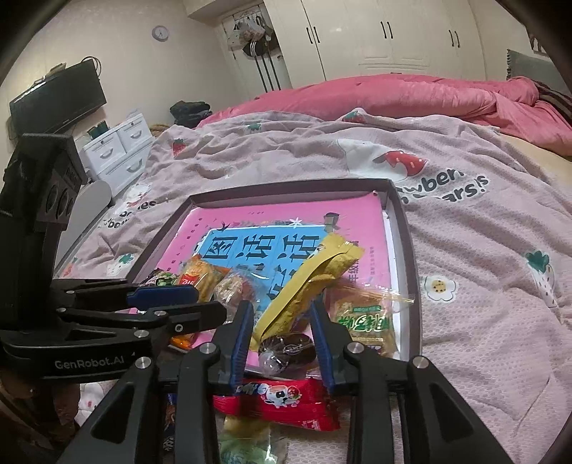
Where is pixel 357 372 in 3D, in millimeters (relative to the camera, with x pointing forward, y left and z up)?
(67, -27, -44)

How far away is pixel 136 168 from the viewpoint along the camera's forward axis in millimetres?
1168

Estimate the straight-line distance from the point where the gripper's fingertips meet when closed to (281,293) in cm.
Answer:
2.5

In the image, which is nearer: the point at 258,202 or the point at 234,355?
the point at 234,355

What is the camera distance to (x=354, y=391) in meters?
0.061

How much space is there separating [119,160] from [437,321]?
1.613 m

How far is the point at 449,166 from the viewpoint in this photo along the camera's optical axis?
0.211m

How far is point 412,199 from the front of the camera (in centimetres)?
22.2

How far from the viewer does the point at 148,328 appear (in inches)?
3.53

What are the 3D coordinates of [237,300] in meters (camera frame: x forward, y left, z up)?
(0.164, 0.035, -0.039)

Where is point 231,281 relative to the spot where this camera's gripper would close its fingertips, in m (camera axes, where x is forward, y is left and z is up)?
(0.044, 0.043, 0.011)

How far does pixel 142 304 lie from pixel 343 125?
1.590ft

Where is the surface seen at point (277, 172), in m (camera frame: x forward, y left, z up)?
(0.352, 0.010, 0.129)

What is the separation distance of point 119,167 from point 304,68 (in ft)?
6.826

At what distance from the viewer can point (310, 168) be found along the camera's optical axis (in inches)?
13.60

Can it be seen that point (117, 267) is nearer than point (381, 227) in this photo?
No

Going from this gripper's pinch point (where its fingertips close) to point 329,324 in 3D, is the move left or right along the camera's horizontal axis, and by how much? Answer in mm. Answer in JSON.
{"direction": "right", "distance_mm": 20}

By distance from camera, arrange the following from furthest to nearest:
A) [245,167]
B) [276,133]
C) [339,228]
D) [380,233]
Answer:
[276,133] → [245,167] → [339,228] → [380,233]

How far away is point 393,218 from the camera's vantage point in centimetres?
21.0

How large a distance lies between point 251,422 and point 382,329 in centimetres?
9.8

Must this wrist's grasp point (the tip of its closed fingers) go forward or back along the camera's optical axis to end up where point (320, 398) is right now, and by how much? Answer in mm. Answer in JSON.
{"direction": "back", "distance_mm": 39}

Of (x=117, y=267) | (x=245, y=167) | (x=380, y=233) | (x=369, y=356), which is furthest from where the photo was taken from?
(x=245, y=167)

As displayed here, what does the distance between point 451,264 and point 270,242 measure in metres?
0.191

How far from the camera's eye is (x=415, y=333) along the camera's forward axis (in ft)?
0.373

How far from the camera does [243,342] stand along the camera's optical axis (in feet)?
0.283

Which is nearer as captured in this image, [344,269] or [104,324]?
[104,324]

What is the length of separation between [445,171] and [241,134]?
48.7 centimetres
